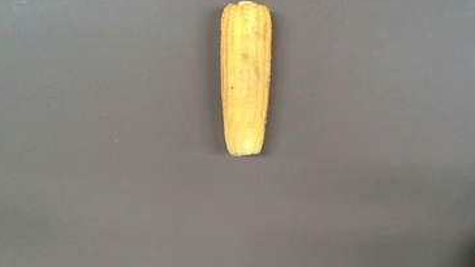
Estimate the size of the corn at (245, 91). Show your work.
Actual size ≈ 15.2 cm
Opposite edges: (245, 1), (245, 154)
Apparent size = 154 - 1 = 153 px
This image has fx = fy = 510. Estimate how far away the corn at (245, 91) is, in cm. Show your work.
Depth = focal length · actual size / apparent size = 510 · 15.2 / 153 = 50.7 cm
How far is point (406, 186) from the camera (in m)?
0.568
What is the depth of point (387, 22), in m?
0.535
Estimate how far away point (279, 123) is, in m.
0.552
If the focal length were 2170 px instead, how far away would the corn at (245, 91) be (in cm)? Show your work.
Depth = focal length · actual size / apparent size = 2170 · 15.2 / 153 = 215.6 cm
